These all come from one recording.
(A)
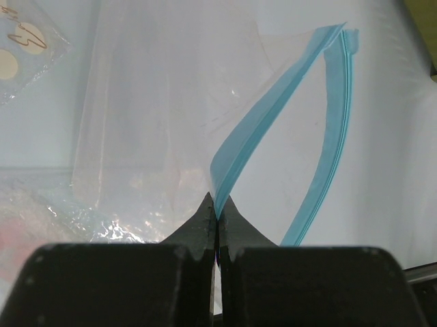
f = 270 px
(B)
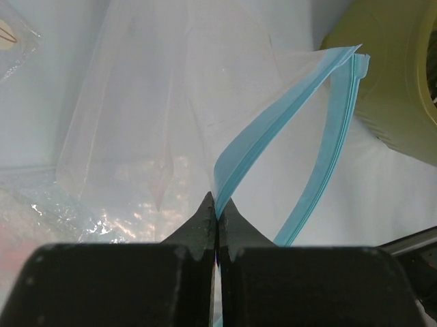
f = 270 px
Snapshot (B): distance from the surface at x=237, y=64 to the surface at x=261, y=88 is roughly 1.7 inches
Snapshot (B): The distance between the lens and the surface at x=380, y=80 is 10.0 inches.
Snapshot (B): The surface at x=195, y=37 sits 12.2 inches from the camera.
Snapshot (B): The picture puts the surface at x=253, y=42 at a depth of 12.9 inches.
